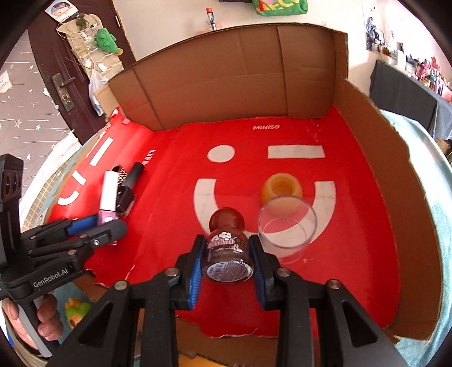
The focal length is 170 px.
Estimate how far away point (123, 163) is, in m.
0.233
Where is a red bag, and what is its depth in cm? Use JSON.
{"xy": [175, 175], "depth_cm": 19.6}
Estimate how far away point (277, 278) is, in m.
0.072
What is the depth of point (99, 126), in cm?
79.0
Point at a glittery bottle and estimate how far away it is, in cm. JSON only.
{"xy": [227, 255], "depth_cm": 8.9}
